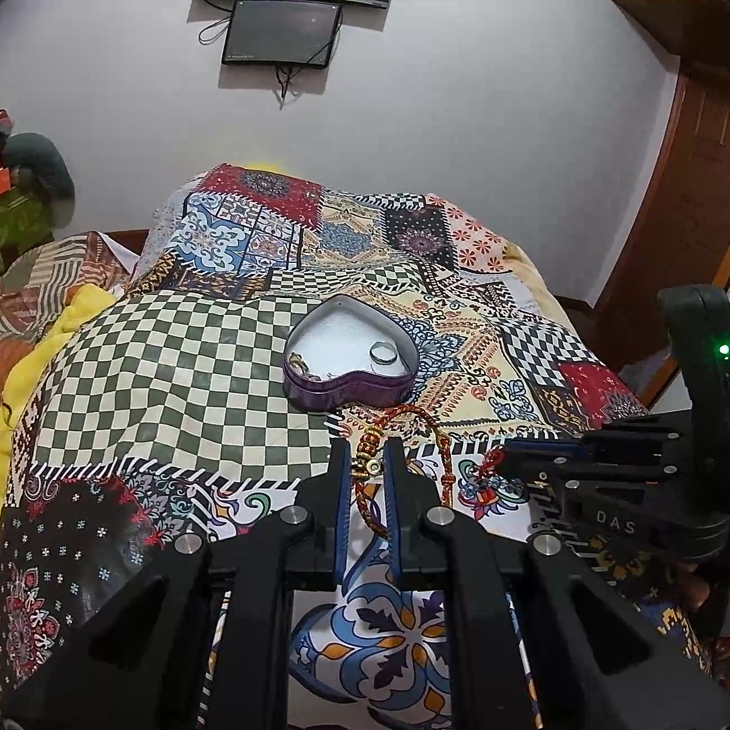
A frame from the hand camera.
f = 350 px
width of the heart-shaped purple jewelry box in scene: 10 cm
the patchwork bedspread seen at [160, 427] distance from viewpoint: 19 cm
